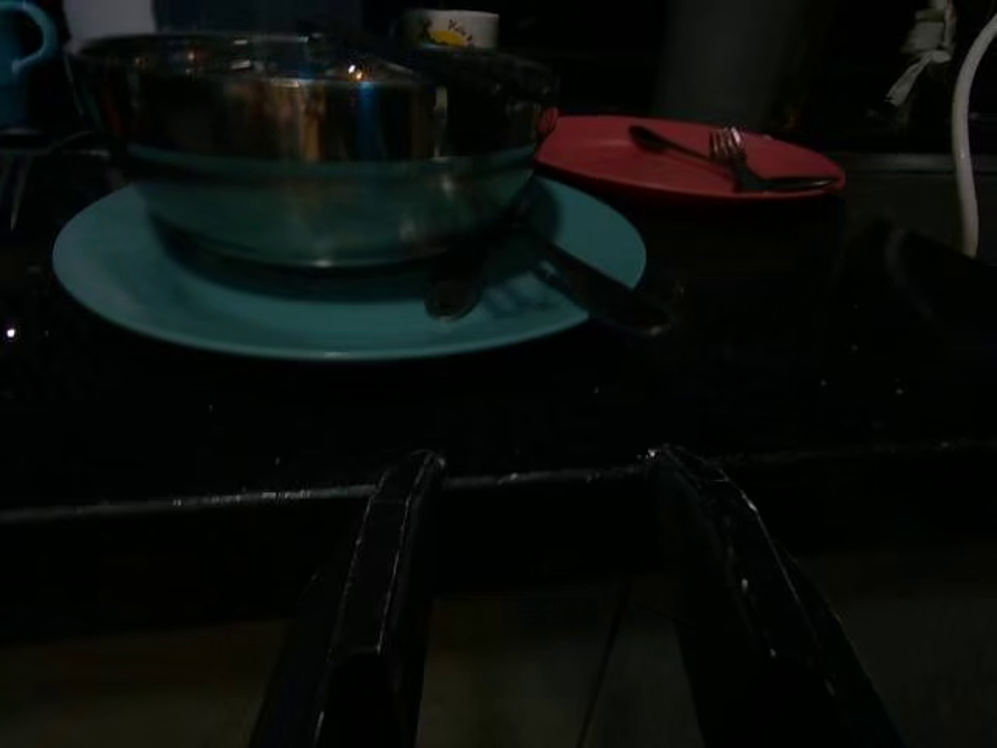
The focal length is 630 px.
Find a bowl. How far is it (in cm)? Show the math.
Location: (292, 190)
Opposite edges: (112, 147), (531, 156)
Size in pixels = √((531 - 112)² + (156 - 147)²) = 419 px
Physical size ≈ 13.7 cm
Depth = focal length · physical size / size in pixels = 630 · 13.7 / 419 = 20.6 cm
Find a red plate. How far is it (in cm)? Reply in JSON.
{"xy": [611, 162], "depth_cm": 44.5}
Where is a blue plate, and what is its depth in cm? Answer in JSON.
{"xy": [189, 296], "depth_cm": 22.0}
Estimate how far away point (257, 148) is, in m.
0.18
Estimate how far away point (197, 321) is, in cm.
19.6
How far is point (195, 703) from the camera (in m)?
0.21
